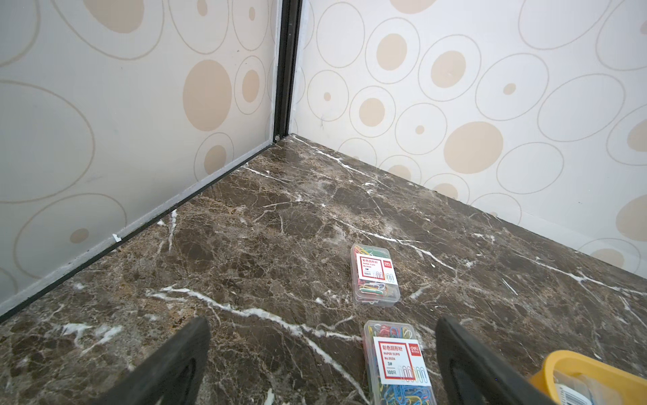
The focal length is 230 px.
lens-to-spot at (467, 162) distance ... 49.1 cm
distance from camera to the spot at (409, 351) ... 21.3 cm
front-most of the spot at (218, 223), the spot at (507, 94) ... The spot at (218, 223)
